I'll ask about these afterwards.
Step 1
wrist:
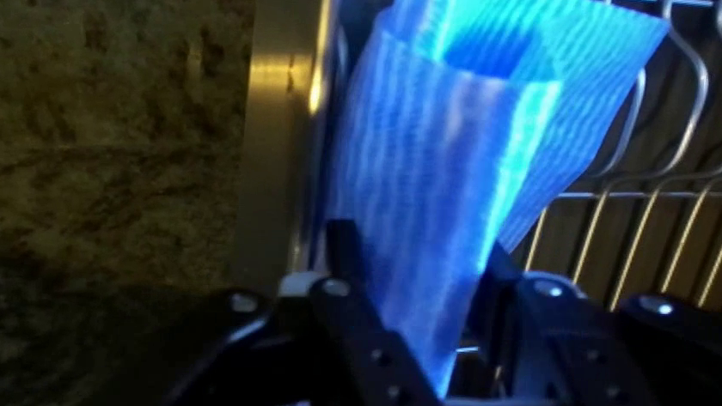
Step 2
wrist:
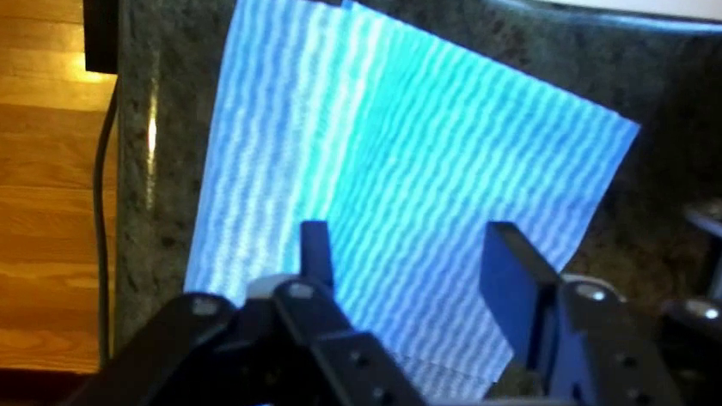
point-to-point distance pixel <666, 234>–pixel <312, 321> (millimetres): 227
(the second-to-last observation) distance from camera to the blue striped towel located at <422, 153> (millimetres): 139
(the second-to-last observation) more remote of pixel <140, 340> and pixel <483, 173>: pixel <140, 340>
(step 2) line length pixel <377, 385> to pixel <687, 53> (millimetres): 232
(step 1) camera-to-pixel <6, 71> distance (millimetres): 237
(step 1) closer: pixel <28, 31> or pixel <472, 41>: pixel <472, 41>
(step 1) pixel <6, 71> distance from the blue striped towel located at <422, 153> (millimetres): 188
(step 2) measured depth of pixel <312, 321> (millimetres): 115
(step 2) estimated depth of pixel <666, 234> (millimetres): 292
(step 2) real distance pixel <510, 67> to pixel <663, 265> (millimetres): 118
